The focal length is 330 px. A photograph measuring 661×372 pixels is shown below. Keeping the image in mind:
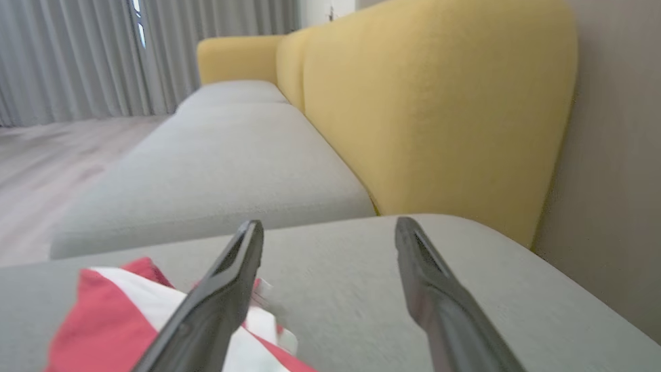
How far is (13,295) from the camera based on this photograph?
301mm

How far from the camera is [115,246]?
20.28 inches

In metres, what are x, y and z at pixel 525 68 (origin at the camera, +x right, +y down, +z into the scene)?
(0.297, -0.179, 0.519)

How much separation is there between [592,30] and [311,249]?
1.908ft

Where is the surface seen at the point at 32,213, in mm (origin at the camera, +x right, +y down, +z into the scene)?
(-1227, 110, 1323)

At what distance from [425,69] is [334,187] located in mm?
253

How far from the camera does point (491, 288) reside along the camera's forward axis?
31.5 cm

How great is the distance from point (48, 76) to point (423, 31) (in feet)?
12.292

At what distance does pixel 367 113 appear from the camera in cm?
68.4

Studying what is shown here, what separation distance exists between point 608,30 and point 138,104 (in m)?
3.602

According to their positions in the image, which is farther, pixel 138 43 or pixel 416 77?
pixel 138 43

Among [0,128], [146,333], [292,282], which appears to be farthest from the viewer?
[0,128]

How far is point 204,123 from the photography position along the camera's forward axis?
1.039 metres

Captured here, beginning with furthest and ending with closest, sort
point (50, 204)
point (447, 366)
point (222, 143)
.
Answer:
1. point (50, 204)
2. point (222, 143)
3. point (447, 366)

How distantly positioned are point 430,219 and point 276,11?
10.875 ft

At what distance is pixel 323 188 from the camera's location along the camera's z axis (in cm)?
62.4

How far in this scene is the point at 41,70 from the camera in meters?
2.957

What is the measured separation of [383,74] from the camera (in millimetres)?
601

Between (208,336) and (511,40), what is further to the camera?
(511,40)

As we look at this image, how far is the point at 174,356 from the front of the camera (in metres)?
0.062

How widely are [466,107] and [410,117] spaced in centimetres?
8.5

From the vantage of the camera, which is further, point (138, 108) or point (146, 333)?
point (138, 108)

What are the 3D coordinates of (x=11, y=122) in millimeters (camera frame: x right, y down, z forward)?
(-2990, -601, 3023)
